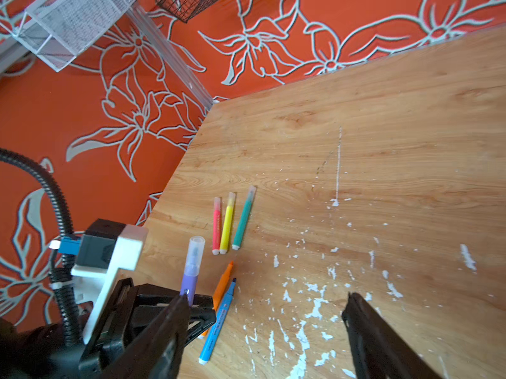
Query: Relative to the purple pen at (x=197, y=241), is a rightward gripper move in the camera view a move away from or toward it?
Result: away from
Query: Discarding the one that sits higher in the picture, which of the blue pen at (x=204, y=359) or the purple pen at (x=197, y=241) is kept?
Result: the blue pen
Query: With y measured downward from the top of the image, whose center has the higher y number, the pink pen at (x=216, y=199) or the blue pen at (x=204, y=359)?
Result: the blue pen
